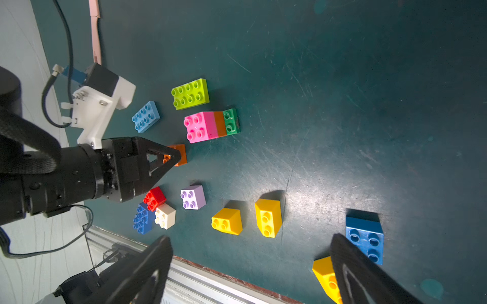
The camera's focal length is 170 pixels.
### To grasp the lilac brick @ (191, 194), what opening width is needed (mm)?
37mm

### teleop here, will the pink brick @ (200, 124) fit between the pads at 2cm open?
no

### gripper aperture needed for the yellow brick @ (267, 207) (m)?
0.031m

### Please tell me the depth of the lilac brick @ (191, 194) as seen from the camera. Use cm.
27.4cm

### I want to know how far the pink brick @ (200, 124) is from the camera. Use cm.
20.6cm

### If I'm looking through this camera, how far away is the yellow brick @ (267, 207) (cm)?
21.3cm

